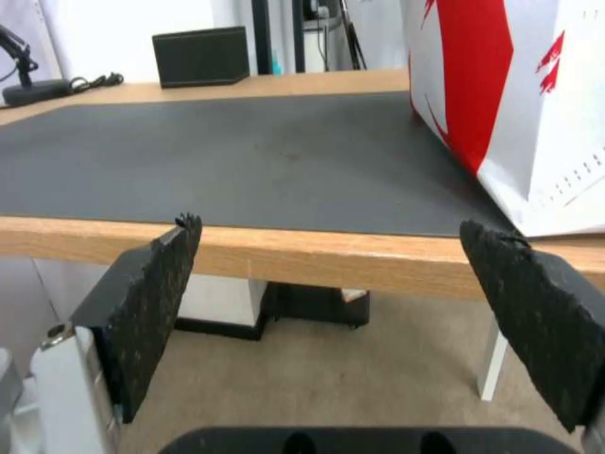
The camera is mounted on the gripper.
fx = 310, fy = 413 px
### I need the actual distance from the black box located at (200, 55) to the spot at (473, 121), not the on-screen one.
Approx. 0.689 metres.

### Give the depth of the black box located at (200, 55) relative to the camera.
Approx. 0.738 metres.

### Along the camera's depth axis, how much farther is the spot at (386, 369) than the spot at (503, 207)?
Approx. 0.949 metres.

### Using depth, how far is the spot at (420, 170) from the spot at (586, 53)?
Approx. 0.140 metres.

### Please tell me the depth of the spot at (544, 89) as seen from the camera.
Approx. 0.170 metres.

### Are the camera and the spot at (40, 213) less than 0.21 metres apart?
No.

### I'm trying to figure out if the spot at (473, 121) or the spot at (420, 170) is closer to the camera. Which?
The spot at (473, 121).

